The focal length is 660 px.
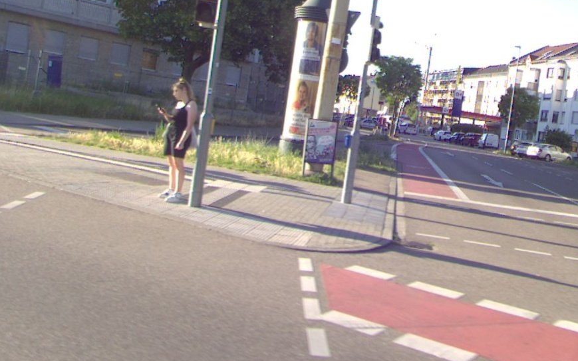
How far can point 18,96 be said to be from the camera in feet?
87.5

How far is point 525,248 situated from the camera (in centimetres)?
883

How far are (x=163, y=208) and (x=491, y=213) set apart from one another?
22.1ft

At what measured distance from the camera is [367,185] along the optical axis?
1466 centimetres

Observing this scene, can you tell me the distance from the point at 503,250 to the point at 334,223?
90.1 inches

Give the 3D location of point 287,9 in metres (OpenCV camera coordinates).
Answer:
(-0.05, -7.47, 29.61)

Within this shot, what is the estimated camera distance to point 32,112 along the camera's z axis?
87.0 feet

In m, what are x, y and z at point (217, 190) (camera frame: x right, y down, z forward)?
(-1.08, 0.14, 10.63)

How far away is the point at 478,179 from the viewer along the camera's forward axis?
21325mm

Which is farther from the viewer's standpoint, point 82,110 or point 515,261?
point 82,110

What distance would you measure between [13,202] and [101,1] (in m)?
40.9

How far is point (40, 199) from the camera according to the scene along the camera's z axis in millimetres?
8444

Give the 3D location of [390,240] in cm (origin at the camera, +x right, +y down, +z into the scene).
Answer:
(125, 72, 804)

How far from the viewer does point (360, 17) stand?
1366cm

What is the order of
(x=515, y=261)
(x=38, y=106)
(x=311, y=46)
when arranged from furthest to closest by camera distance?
(x=38, y=106)
(x=311, y=46)
(x=515, y=261)

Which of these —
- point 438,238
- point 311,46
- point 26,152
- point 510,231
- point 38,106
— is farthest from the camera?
point 38,106

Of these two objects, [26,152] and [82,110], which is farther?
[82,110]

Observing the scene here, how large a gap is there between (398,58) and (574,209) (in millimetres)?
39489

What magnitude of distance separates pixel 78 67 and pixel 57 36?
7.46ft

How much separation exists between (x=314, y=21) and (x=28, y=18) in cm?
2849

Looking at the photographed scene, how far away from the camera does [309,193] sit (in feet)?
38.1

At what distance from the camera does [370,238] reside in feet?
26.4

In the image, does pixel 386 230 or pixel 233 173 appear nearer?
pixel 386 230
